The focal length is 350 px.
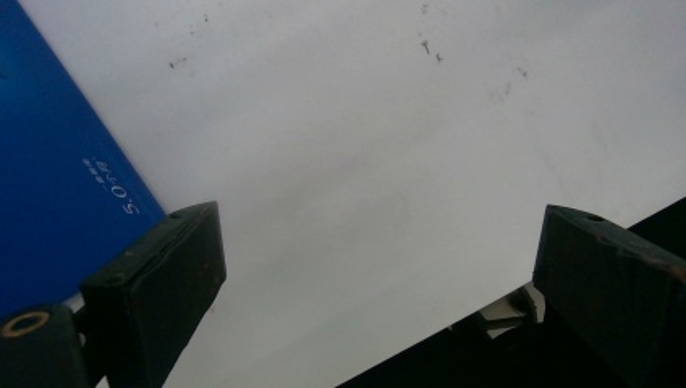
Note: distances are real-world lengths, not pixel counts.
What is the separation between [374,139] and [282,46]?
75 millimetres

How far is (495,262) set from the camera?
237mm

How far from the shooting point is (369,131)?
21.2 cm

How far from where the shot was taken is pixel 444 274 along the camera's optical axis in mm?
234

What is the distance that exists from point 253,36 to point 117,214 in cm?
11.7

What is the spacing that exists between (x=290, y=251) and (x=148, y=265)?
15.7 centimetres

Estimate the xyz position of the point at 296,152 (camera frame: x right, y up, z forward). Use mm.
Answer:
(-27, 25, 209)

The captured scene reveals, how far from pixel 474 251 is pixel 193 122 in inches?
7.64

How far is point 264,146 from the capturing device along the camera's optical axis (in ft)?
0.676

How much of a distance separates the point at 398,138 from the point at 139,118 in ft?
0.489

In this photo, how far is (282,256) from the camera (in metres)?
0.219

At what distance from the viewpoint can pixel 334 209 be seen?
0.218 m

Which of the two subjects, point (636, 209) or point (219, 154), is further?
point (636, 209)

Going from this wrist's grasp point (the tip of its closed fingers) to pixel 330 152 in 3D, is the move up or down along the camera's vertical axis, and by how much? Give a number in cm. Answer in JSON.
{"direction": "up", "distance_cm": 3.2}

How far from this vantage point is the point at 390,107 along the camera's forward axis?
0.691 feet

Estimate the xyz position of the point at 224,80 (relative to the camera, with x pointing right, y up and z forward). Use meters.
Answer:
(-0.066, 0.064, 0.196)

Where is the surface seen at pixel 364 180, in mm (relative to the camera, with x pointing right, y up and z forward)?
(14, 9, 217)

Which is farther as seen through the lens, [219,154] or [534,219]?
[534,219]

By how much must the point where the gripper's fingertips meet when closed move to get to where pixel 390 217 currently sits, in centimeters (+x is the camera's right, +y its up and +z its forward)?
(2.0, -0.8, 11.1)

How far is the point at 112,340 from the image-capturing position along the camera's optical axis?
0.058m

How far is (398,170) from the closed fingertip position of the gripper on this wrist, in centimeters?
11.1

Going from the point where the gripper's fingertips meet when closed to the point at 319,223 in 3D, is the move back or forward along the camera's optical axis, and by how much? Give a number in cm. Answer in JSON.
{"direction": "forward", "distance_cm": 10.6}

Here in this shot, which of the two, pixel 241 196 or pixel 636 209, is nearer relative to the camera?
pixel 241 196

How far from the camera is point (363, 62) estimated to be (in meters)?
0.204

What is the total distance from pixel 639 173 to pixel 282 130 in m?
0.242
